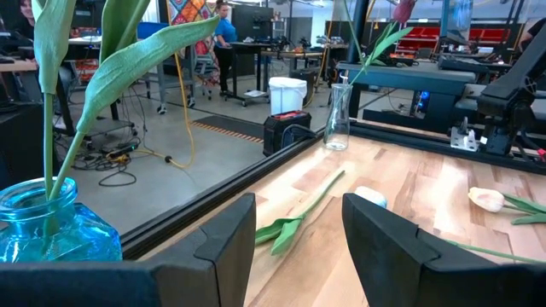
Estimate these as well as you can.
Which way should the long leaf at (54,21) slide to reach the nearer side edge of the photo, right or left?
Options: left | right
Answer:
left
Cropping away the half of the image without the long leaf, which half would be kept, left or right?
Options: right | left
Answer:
left
